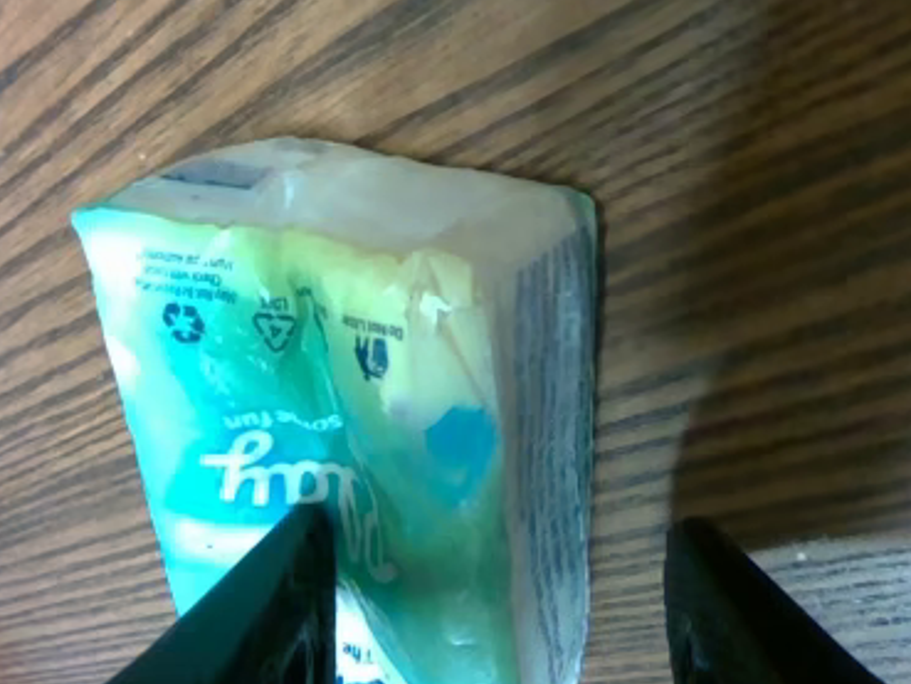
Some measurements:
Input: gripper cam: up or down to line up with the pouch located at (x=361, y=391)?
Output: Up.
Input: Does the pouch located at (x=361, y=391) appear on the left or right relative to the tool tip?
Output: Left.
